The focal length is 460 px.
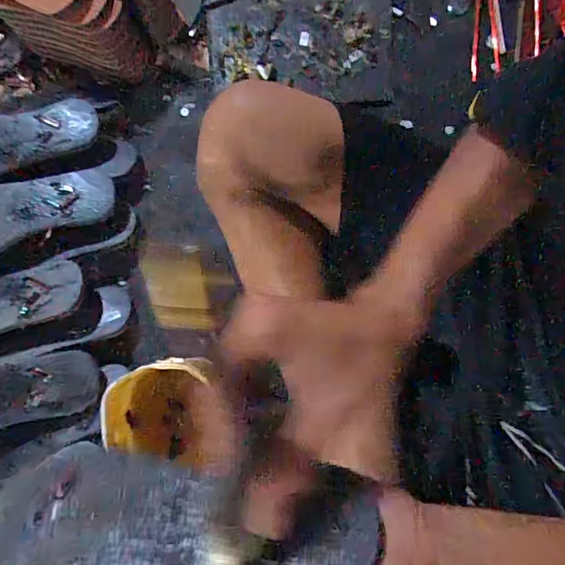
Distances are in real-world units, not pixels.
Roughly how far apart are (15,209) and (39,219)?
32 mm

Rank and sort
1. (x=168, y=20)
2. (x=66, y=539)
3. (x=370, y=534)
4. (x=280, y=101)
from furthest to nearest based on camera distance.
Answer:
1. (x=168, y=20)
2. (x=66, y=539)
3. (x=280, y=101)
4. (x=370, y=534)

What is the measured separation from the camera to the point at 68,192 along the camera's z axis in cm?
56.4

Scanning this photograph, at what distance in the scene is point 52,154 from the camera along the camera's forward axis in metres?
0.577

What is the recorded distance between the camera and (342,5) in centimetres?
63.3

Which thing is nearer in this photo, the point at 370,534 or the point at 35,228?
the point at 370,534

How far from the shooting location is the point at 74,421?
57.0cm

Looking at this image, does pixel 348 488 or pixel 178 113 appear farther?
pixel 178 113

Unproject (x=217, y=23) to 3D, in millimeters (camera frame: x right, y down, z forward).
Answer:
(-96, -383, 633)

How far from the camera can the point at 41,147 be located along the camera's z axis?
0.575 meters

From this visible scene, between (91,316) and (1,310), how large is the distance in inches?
3.92

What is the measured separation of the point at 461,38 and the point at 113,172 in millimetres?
531

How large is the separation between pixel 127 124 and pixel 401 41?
0.414m

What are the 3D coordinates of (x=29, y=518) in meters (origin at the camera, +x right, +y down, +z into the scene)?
(-0.283, 0.258, 0.547)

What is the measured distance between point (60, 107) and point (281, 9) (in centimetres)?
34.2

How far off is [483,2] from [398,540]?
708 mm

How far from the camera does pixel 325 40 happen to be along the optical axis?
0.620 metres

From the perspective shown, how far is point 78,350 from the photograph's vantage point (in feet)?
1.884

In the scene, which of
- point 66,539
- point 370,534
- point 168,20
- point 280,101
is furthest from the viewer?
point 168,20

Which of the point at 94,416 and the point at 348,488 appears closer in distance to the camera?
the point at 348,488

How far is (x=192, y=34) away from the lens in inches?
24.96

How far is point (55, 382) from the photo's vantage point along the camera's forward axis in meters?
0.567

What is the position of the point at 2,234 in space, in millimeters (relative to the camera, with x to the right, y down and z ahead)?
(-346, -63, 563)
